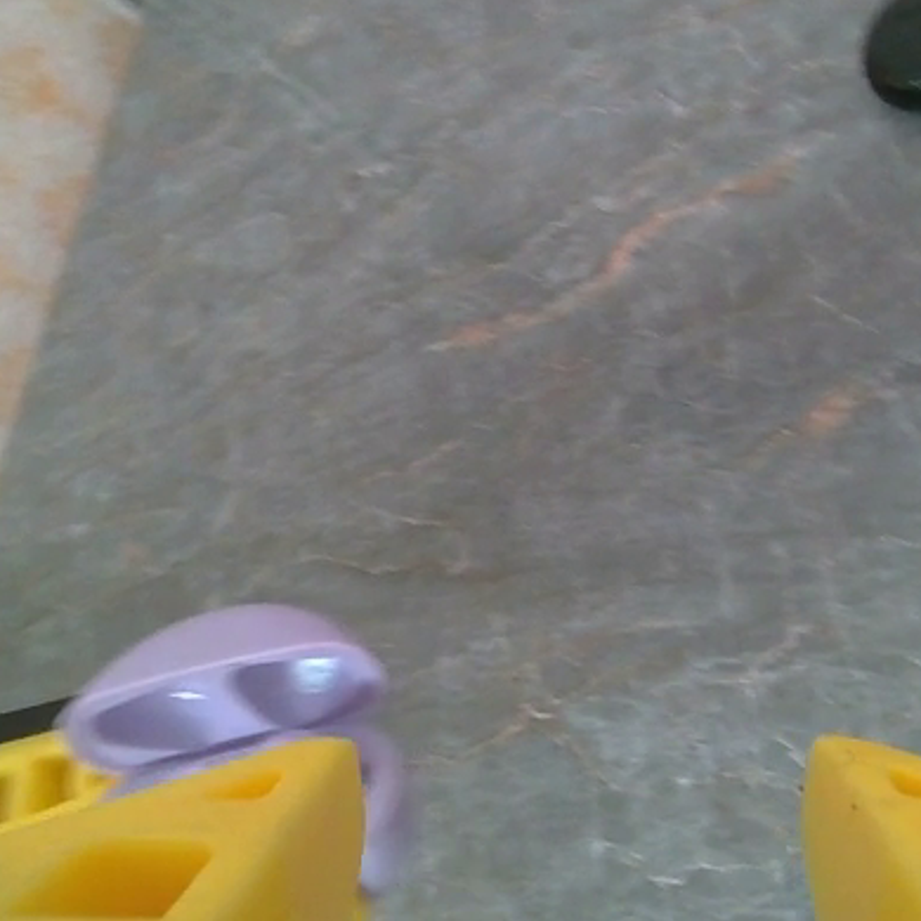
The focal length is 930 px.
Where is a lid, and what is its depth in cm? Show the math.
Location: (225, 676)
Opposite edges: (62, 714), (362, 649)
Span in pixels = √((362 − 62)² + (714 − 649)²) = 307 px
Real span ≈ 4.5 cm
Distance from the camera = focal length × real span / span in pixels = 930 × 4.5 / 307 = 13.6 cm
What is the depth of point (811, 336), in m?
0.32
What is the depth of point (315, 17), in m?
0.55
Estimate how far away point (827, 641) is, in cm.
29.0
